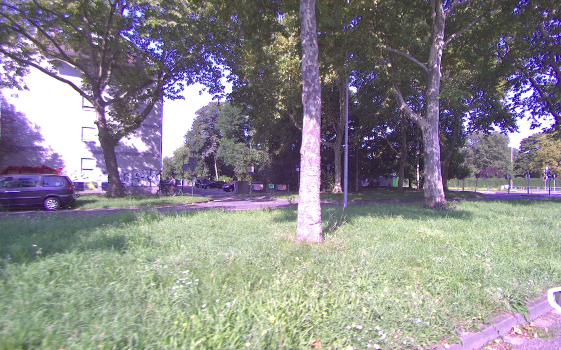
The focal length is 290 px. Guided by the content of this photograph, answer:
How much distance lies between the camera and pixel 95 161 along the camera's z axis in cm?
2656

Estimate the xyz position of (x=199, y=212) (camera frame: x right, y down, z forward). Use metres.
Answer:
(-2.37, 0.96, 8.15)

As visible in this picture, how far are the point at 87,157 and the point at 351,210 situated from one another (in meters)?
26.4

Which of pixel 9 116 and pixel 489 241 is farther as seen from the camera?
pixel 9 116

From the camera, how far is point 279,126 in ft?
117

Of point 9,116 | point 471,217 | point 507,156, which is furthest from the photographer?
point 507,156

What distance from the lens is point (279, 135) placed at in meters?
35.6

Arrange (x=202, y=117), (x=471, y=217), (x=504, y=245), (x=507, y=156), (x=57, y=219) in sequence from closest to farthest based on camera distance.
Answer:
(x=504, y=245), (x=57, y=219), (x=471, y=217), (x=202, y=117), (x=507, y=156)

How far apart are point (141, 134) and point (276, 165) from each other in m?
15.7

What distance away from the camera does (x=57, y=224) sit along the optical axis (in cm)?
549

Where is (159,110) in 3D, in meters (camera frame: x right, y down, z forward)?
(-12.46, -6.47, 29.13)

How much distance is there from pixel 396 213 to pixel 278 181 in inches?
1189

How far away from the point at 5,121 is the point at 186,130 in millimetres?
45933

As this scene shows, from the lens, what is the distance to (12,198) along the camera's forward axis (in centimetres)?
1338

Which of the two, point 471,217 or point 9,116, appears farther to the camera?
point 9,116

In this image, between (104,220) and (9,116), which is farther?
(9,116)

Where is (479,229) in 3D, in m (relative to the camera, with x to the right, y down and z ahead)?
(4.32, 1.12, 6.33)

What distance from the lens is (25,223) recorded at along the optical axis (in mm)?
5507

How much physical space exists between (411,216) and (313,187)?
13.5 ft

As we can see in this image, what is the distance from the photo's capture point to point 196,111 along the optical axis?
64.3 metres

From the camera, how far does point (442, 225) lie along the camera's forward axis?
21.7 ft

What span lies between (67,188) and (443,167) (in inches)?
1637

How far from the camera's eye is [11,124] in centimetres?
2218
